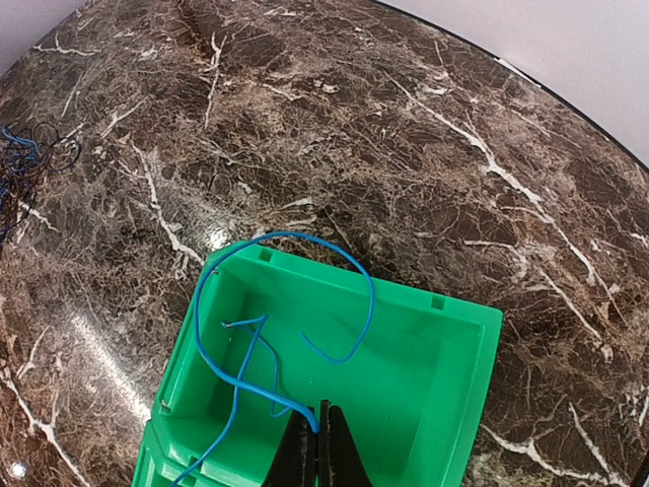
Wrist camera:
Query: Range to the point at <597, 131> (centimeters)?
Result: About 28.0 centimeters.
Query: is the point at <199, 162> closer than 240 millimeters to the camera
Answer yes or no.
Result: No
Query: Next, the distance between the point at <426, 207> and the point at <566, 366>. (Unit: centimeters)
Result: About 17.0 centimeters.
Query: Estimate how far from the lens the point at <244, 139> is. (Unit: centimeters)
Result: Estimated at 30.2 centimeters.
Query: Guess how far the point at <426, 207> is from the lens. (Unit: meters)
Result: Maybe 0.263 meters.
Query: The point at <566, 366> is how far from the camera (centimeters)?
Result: About 20.6 centimeters.
